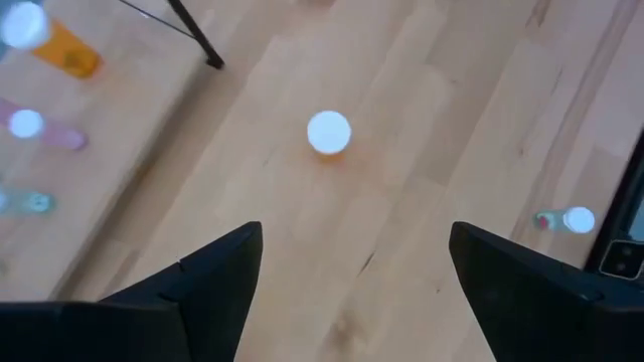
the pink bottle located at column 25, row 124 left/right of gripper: left
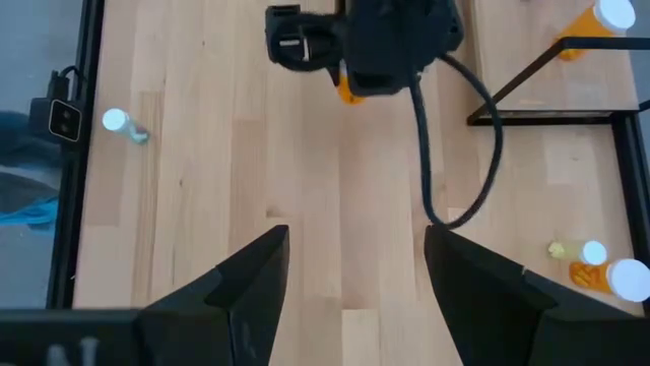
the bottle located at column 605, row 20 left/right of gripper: right
